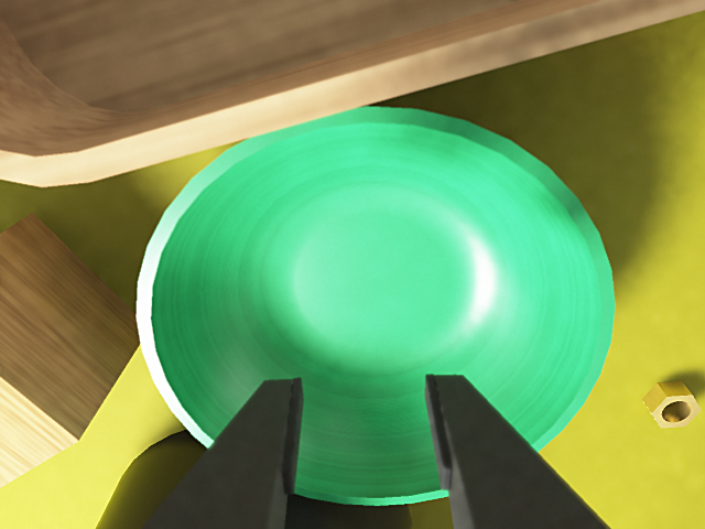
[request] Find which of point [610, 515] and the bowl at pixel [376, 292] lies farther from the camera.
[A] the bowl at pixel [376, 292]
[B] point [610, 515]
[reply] B
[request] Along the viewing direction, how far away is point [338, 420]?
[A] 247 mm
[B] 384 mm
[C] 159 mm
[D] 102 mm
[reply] C
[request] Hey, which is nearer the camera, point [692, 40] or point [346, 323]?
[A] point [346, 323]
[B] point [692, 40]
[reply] B
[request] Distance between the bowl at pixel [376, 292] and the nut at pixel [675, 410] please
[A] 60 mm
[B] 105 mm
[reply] B
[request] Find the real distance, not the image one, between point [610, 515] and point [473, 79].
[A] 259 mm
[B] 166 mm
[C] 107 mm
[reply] B
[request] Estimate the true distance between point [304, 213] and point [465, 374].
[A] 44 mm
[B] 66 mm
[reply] B
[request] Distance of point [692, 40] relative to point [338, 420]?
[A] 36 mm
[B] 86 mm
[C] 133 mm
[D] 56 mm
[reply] C
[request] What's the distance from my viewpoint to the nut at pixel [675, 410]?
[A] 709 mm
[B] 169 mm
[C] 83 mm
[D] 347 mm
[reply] B
